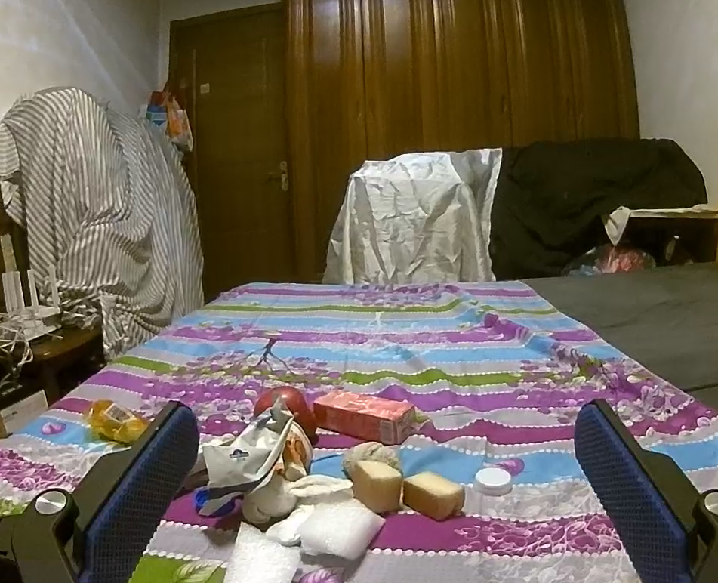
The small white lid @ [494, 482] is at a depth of 414 mm.
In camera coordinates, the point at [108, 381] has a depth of 692 mm.
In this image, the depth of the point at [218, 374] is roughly 742 mm.
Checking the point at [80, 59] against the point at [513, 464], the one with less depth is the point at [513, 464].
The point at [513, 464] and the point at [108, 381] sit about 631 mm from each other.
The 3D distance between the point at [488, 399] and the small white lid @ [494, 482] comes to 213 mm.
